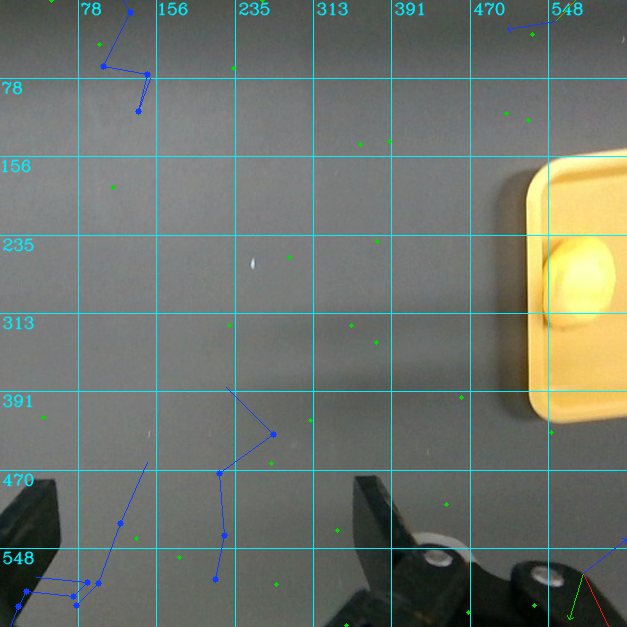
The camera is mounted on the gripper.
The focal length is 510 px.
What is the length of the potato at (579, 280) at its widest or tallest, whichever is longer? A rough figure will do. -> around 9 centimeters
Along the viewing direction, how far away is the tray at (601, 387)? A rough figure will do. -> around 54 centimeters
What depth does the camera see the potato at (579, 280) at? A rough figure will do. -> around 47 centimeters
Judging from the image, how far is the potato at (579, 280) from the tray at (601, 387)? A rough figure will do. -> around 15 centimeters
